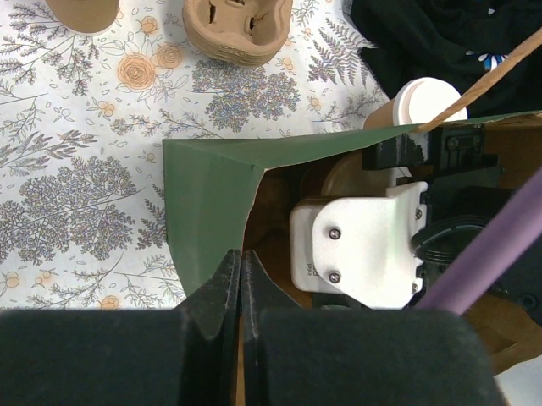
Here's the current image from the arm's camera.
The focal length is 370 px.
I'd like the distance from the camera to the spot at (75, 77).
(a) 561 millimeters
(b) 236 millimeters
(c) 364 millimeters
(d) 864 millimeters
c
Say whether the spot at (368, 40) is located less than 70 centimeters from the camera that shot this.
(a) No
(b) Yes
b
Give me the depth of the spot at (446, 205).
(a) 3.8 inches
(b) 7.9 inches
b
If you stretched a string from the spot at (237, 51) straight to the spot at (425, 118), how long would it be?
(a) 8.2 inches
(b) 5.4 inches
a
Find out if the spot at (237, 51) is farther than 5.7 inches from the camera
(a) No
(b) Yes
b
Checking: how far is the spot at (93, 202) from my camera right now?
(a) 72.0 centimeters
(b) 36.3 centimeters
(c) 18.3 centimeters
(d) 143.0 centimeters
b
